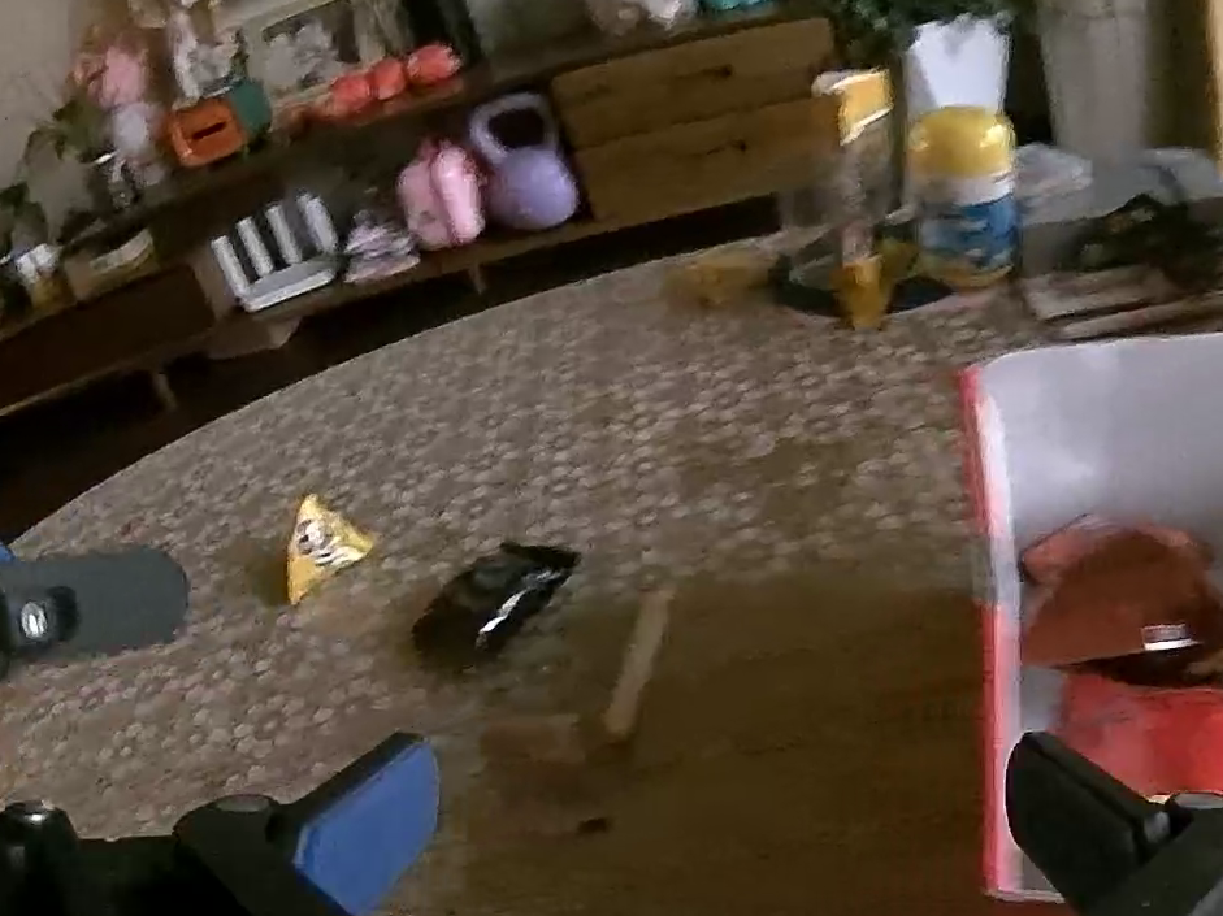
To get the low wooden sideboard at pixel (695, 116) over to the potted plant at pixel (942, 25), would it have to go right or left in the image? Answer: right
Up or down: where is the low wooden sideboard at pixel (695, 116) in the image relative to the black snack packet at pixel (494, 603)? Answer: up
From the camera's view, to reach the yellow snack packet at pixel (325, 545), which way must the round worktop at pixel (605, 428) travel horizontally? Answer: left
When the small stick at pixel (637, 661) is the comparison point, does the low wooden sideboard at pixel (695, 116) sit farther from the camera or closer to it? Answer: farther
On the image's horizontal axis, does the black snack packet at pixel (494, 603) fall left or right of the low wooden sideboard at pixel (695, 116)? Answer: left
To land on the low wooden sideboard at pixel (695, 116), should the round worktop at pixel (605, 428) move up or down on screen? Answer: up
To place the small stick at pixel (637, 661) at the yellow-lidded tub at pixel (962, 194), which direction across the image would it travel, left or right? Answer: right
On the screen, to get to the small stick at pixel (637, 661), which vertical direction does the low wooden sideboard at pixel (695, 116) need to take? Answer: down
